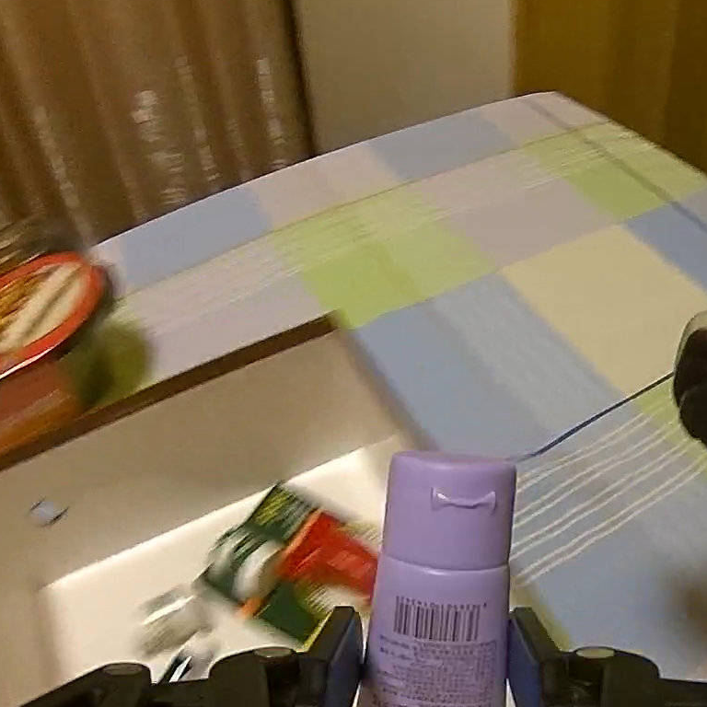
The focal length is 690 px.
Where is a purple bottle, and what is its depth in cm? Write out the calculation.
Pixel: (433, 697)
Opposite edges: (368, 629), (506, 635)
Apparent size = sqrt((506 - 368)^2 + (635 - 629)^2) = 138 px
Real size ≈ 2.8 cm
Depth = focal length * real size / apparent size = 690 * 2.8 / 138 = 14.0 cm
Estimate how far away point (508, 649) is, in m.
0.136
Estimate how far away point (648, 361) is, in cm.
49.0
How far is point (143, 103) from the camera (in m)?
1.281
